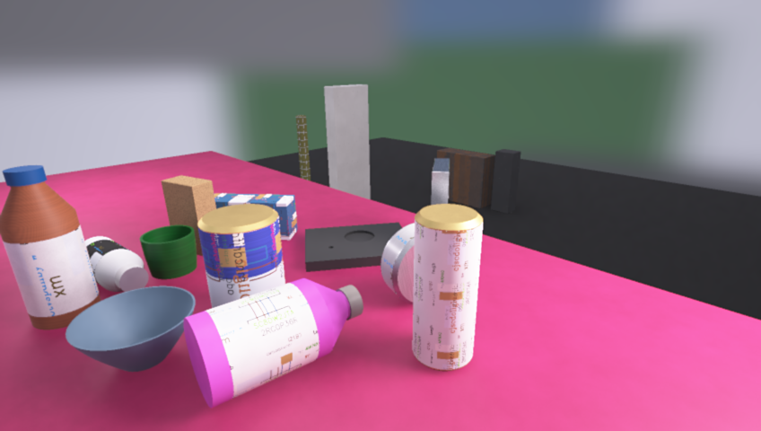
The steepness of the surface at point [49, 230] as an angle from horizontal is 90 deg.
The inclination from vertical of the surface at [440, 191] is 0 deg.
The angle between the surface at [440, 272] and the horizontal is 90 deg.
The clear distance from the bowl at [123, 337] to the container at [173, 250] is 10 cm.
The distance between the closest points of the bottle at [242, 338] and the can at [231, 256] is 2 cm.
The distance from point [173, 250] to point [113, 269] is 6 cm.
